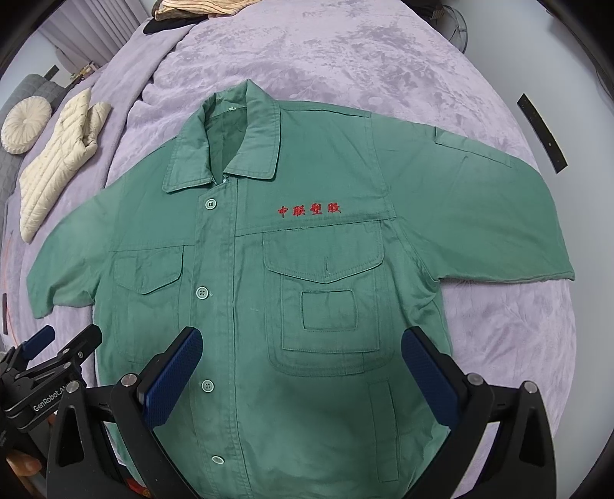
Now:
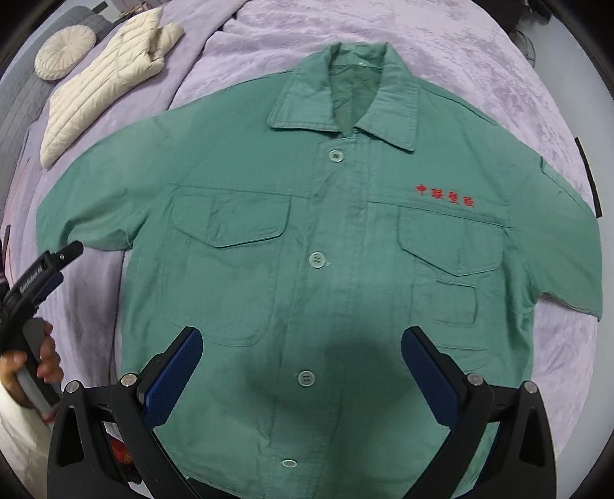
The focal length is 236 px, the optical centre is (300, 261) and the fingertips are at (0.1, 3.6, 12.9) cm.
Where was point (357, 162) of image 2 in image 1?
[227, 204]
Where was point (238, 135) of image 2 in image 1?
[147, 203]
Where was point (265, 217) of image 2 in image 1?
[169, 266]
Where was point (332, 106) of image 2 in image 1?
[207, 160]
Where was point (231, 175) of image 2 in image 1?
[145, 237]
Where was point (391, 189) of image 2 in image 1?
[255, 219]
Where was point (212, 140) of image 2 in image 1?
[132, 211]
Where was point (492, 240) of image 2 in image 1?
[367, 237]
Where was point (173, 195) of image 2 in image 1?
[113, 259]
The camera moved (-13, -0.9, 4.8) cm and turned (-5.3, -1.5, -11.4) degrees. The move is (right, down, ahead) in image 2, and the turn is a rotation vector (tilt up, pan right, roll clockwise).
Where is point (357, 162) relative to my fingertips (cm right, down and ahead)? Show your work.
Match in image 1: (227, 204)
Lens distortion: too large to triangulate
Depth ≈ 23.5 cm
Right of the camera ≈ 6.2 cm
Down from the camera ≈ -10.7 cm
From the fingertips = (right, down, depth) − fingertips = (6.2, -10.7, 23.5) − (0.1, 3.6, 12.9) = (6.1, -14.3, 10.6) cm
Would closing now pinch that exact spot? no
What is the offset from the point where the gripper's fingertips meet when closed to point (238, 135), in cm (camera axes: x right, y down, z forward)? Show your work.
Match in image 1: (147, 203)
Lens distortion: too large to triangulate
Depth ≈ 24.7 cm
Right of the camera ≈ -7.4 cm
Down from the camera ≈ -15.1 cm
From the fingertips = (right, down, depth) − fingertips = (-7.4, -15.1, 24.7) − (0.1, 3.6, 12.9) = (-7.5, -18.7, 11.8) cm
Would closing now pinch that exact spot? no
